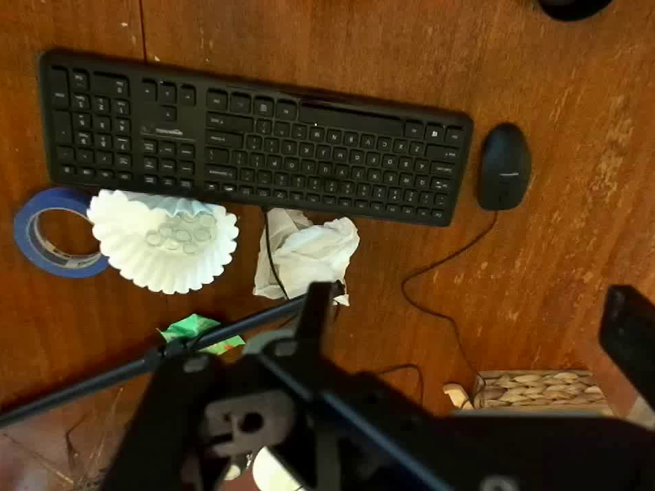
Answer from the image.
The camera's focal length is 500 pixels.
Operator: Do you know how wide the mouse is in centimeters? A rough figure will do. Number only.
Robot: 6
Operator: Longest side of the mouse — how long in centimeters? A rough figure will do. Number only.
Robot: 11
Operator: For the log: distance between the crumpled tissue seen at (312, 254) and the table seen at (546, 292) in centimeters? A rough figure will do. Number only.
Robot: 35
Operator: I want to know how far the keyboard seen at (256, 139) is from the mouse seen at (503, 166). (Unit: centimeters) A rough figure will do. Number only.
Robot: 28
